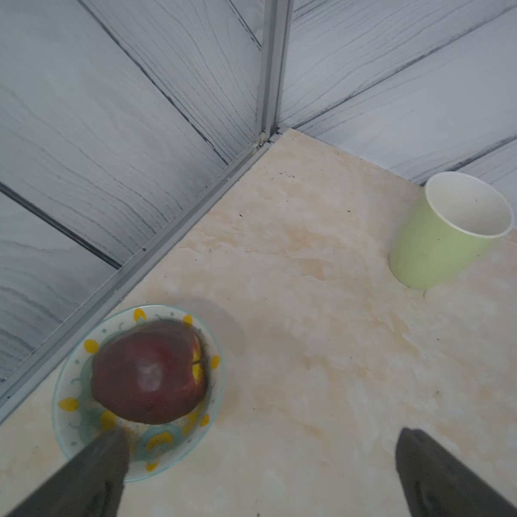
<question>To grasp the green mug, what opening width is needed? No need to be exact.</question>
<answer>3 inches</answer>
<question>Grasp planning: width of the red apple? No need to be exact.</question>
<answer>3 inches</answer>
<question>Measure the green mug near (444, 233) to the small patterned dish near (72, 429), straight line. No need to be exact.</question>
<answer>13 inches</answer>
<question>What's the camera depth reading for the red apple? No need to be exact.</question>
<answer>8 inches</answer>
